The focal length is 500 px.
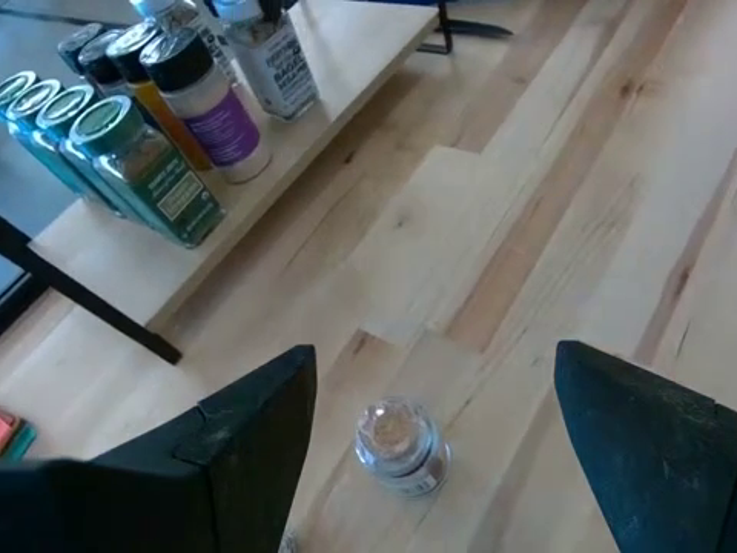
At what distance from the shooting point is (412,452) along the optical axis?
233 mm

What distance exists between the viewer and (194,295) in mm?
418

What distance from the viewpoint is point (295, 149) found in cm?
41.7

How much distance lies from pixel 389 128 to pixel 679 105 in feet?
0.79

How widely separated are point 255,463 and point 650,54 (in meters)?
0.48

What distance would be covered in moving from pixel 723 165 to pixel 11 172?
10.041 ft

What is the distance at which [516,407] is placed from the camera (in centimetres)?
28.3

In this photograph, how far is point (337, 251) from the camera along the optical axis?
0.40m

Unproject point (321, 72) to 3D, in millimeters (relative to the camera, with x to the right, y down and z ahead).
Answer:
(-44, -194, 475)

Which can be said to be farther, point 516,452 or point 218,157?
point 218,157

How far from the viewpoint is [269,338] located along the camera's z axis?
0.37 metres

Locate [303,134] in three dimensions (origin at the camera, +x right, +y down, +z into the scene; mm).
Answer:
(-55, -121, 426)

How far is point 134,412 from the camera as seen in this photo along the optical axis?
14.47 inches

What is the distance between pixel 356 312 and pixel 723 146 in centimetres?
28.5

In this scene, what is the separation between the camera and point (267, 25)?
1.237ft

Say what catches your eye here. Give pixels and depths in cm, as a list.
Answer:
- small jar (399, 441): 23.4 cm

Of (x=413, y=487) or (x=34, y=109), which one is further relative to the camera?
(x=34, y=109)

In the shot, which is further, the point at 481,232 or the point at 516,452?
the point at 481,232
